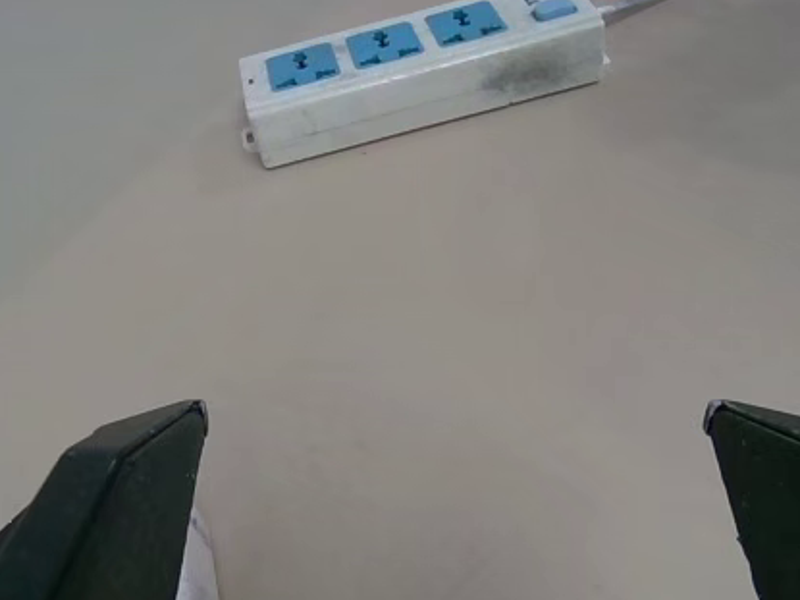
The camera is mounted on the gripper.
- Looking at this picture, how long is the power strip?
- 16.8 cm
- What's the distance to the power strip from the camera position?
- 34.6 cm
